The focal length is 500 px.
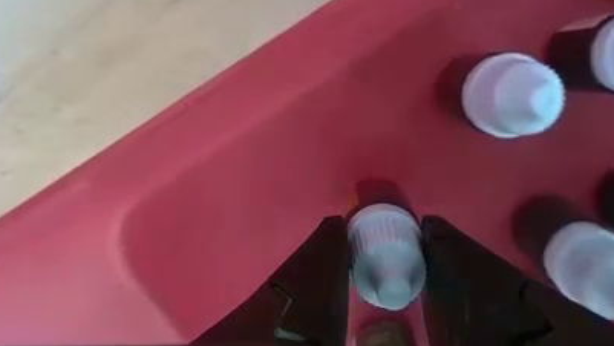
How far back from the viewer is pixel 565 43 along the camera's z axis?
121 millimetres

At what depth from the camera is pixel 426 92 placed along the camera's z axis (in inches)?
5.27

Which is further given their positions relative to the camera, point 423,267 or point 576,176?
point 576,176

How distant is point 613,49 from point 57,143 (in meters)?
0.141

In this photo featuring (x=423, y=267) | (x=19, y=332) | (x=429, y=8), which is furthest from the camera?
(x=19, y=332)

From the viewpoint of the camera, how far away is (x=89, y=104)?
0.459 ft

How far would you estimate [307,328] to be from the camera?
0.205 feet

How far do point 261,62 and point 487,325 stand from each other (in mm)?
91

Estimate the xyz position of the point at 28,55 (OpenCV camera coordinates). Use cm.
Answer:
(-7.4, -3.2, 13.8)

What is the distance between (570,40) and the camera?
119mm

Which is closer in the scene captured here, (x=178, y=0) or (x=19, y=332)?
(x=178, y=0)

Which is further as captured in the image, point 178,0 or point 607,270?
point 178,0

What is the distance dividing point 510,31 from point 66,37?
0.119m

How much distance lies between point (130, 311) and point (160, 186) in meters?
0.040

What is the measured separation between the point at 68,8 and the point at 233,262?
0.269ft

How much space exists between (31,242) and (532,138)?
0.475 feet

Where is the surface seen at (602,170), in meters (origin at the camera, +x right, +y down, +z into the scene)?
(0.084, -0.001, 0.136)

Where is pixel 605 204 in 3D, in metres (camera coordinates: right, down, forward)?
(0.085, 0.009, 0.135)

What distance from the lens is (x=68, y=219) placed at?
5.75 inches

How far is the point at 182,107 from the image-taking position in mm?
138

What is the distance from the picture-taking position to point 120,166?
142mm

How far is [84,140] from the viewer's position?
14.2cm

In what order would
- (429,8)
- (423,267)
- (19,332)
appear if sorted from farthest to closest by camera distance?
(19,332) → (429,8) → (423,267)
